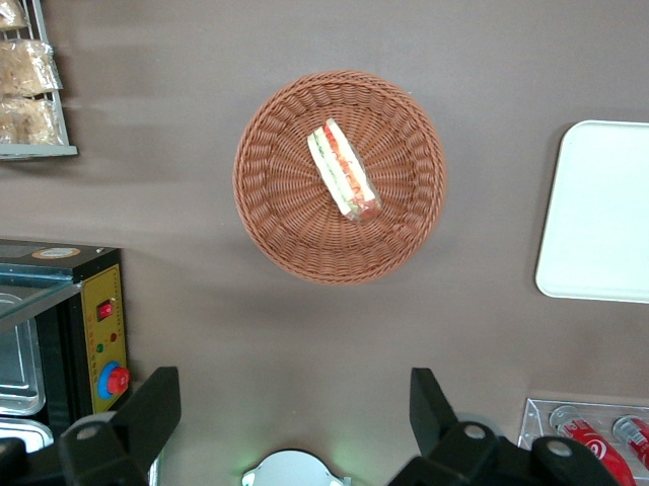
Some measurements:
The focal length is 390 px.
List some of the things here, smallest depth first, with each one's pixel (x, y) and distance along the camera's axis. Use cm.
- packaged bread: [341, 168]; 49.4 cm
- packaged bread: [27, 67]; 54.7 cm
- gray wire rack: [35, 29]; 56.1 cm
- packaged bread: [37, 122]; 56.4 cm
- white rectangular tray: [595, 245]; 59.8 cm
- round wicker basket: [283, 203]; 60.0 cm
- red soda can: [567, 421]; 65.7 cm

